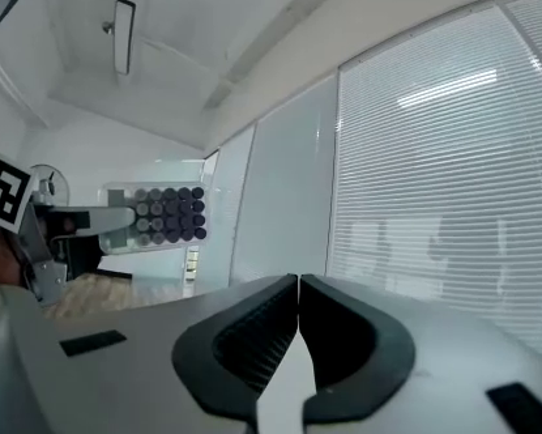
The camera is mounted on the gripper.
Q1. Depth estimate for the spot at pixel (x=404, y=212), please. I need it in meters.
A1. 0.678 m

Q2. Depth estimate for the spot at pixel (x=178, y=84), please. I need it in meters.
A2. 2.614 m

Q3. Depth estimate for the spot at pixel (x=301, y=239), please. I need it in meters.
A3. 1.135 m

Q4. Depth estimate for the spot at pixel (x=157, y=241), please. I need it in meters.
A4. 0.290 m

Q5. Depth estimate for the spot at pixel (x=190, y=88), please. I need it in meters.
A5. 2.698 m

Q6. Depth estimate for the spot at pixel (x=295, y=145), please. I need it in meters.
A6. 1.286 m

